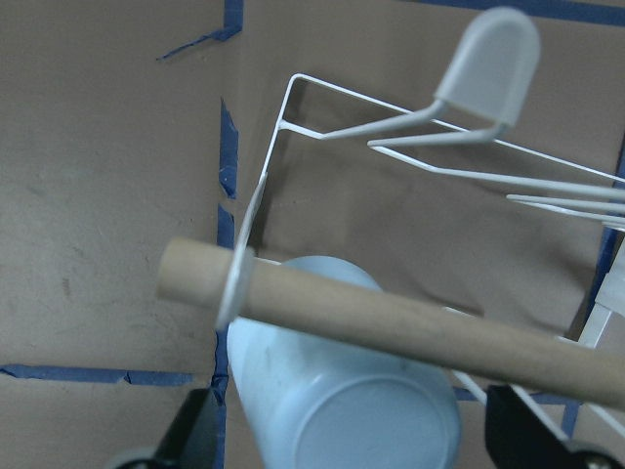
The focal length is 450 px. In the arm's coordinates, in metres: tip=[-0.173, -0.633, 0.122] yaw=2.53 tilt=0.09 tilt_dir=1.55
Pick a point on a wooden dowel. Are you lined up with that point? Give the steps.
Wooden dowel: at (291, 298)
Spot straight below the gripper: (348, 401)
Offset right in the picture ~ -0.019 m
Offset up in the picture ~ 0.056 m
Picture right, in the arm's axes = (cos(yaw), sin(yaw)) = (cos(2.53), sin(2.53)) = (-0.819, 0.574)
Picture up, in the arm's axes = (-sin(yaw), cos(yaw)) = (-0.574, -0.819)
Move = offset right * picture right + offset up * picture up = -0.019 * (-0.819, 0.574) + 0.056 * (-0.574, -0.819) = (-0.017, -0.057) m
New position = tip + move = (-0.173, -0.633) + (-0.017, -0.057) = (-0.190, -0.690) m
Distance to move = sqrt((-0.017)**2 + (-0.057)**2) = 0.059 m
Lined up (within 0.02 m)? 0.059 >= 0.02, so no
